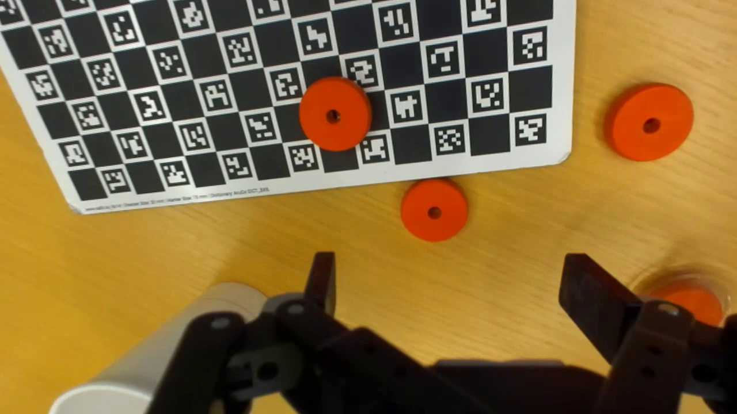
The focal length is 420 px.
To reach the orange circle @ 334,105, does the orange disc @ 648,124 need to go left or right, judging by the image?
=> Left.
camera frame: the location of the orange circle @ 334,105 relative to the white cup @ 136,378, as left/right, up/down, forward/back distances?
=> 0.085m right / 0.126m up / 0.025m forward.
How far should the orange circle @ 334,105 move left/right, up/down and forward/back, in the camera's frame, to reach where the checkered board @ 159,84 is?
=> 0.096m left / 0.016m up / 0.019m forward.
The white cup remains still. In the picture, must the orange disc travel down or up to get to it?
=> Down.
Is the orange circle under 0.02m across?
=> No.
